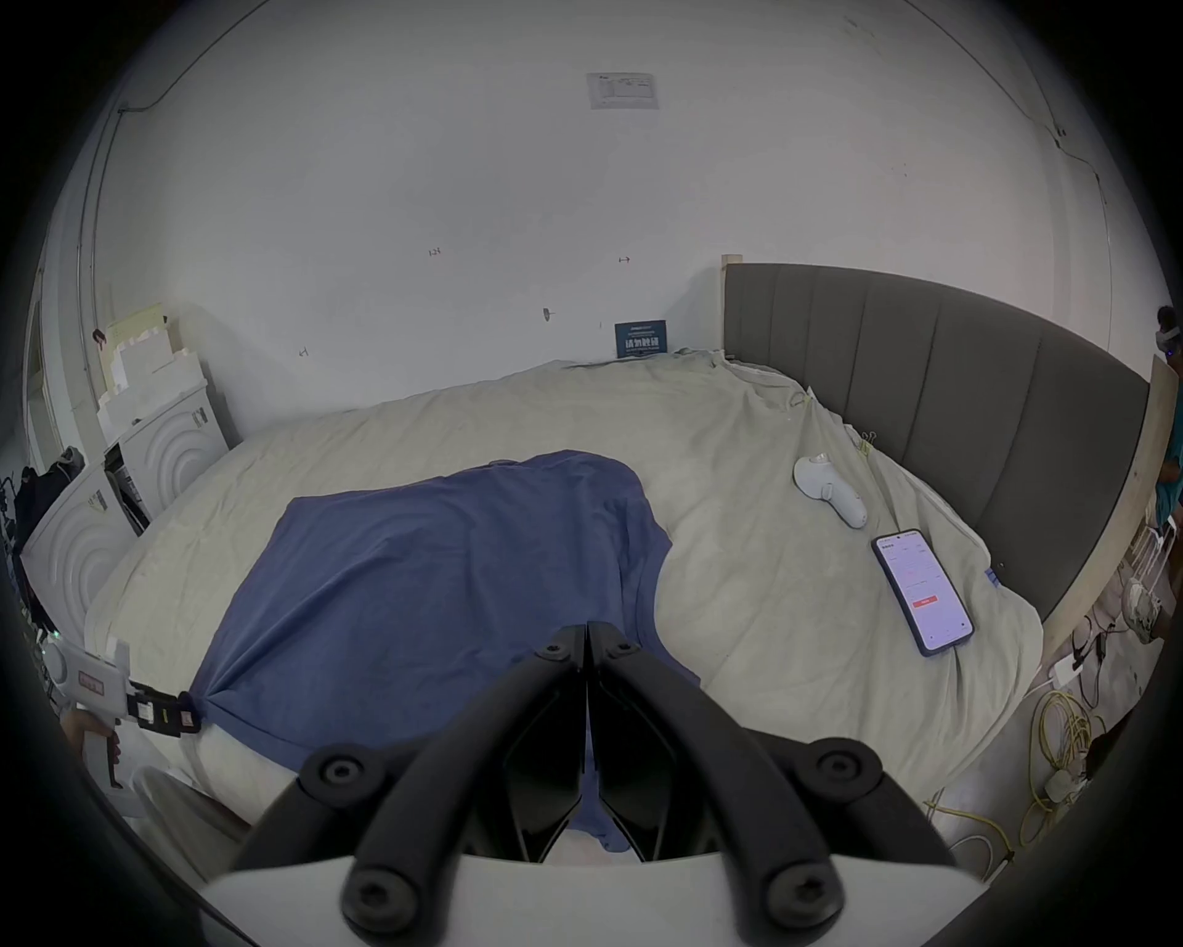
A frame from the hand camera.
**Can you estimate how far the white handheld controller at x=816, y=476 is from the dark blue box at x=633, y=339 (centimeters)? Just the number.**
87.6

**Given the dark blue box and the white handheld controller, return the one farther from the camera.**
dark blue box

